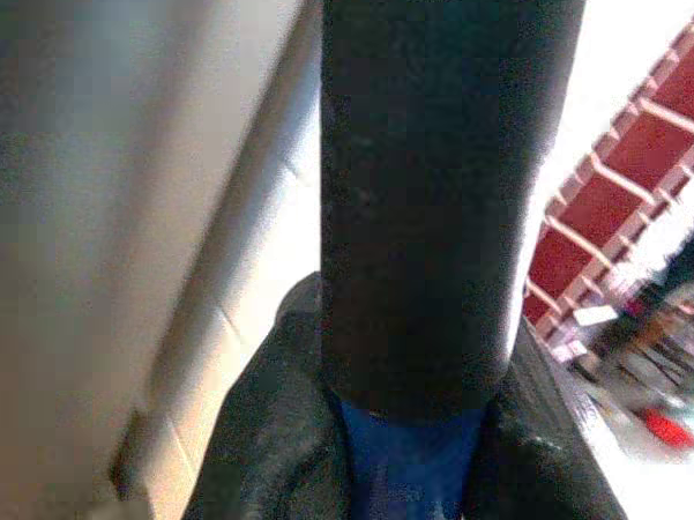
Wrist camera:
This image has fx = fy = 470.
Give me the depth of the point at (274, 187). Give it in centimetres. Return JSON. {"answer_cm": 58}
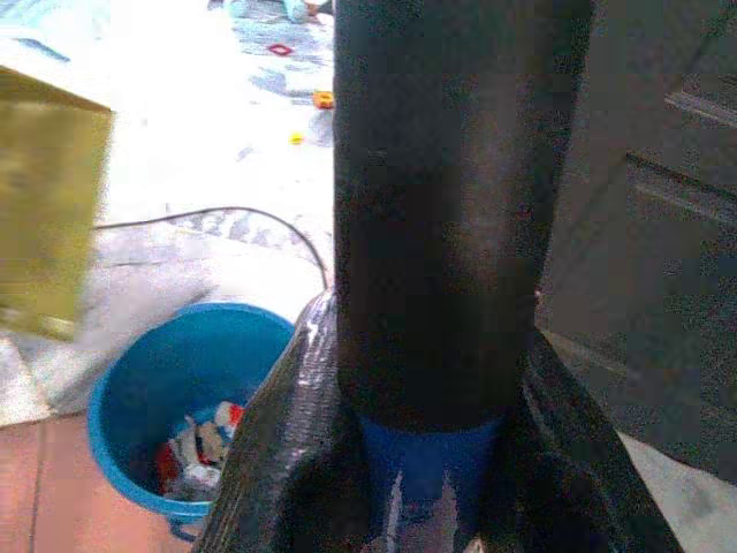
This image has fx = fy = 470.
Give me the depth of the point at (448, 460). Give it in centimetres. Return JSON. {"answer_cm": 6}
